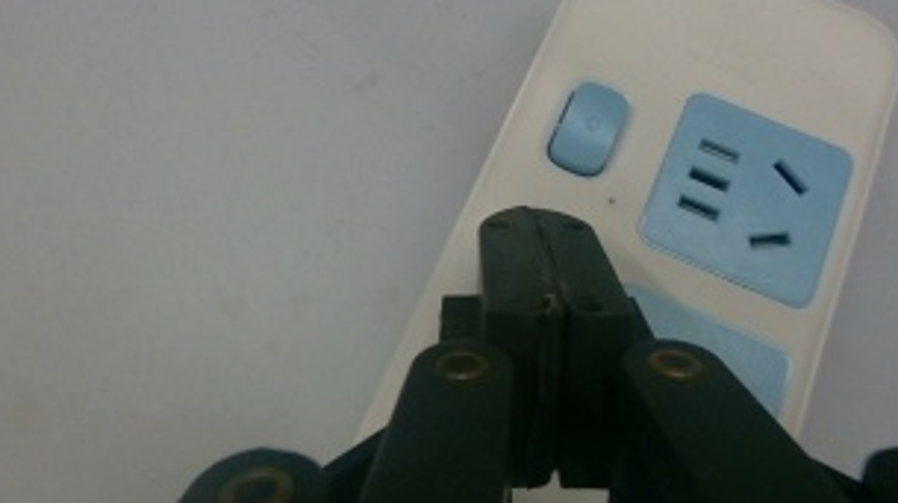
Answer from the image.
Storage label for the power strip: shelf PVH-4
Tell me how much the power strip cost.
The photo can't show what the power strip cost.

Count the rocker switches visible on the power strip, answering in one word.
One

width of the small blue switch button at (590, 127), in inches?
0.5 in

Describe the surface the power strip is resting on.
It is resting on a plain, light grey surface.

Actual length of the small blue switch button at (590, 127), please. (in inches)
0.7 in

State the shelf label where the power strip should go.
Shelf PVH-4

